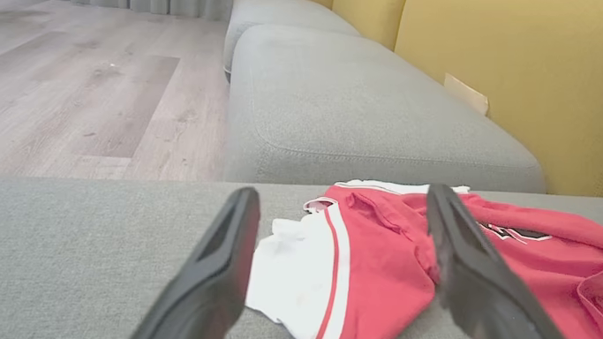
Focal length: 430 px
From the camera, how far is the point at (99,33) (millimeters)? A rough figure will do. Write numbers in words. Two thousand six hundred millimetres
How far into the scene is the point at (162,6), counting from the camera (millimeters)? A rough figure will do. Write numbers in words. Three thousand four hundred seventy-eight millimetres
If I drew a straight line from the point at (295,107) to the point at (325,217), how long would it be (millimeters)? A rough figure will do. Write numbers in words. Four hundred thirty-two millimetres
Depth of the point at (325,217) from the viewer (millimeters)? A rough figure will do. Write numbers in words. Three hundred fifty-four millimetres
